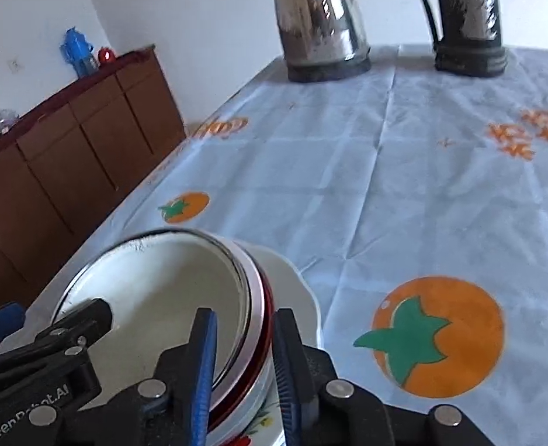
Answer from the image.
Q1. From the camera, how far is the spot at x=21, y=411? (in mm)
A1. Approx. 82 mm

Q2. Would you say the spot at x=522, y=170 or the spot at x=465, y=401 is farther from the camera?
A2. The spot at x=522, y=170

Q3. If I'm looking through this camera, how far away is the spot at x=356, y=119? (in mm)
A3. Approx. 440 mm

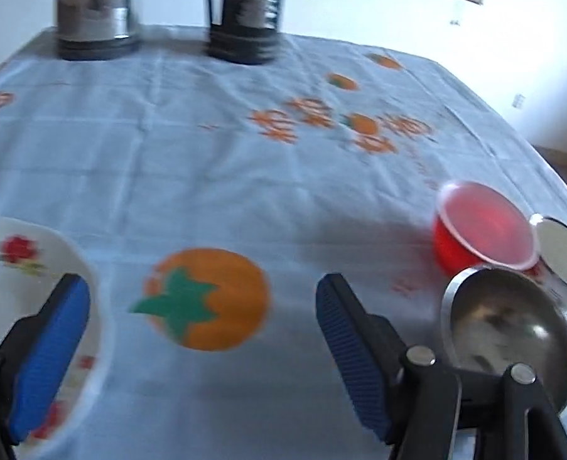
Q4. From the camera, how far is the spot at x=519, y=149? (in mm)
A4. Approx. 584 mm

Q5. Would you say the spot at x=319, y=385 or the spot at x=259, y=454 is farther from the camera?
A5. The spot at x=319, y=385

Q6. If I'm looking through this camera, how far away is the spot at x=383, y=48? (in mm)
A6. Approx. 857 mm

